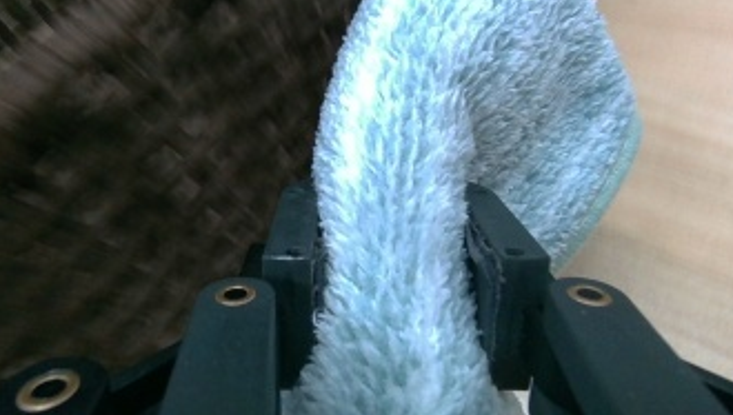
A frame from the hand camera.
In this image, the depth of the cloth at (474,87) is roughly 90 millimeters.
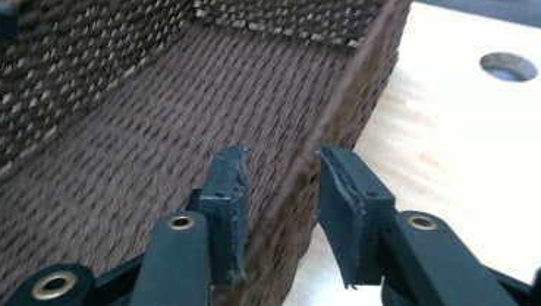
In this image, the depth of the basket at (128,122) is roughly 294 millimeters.
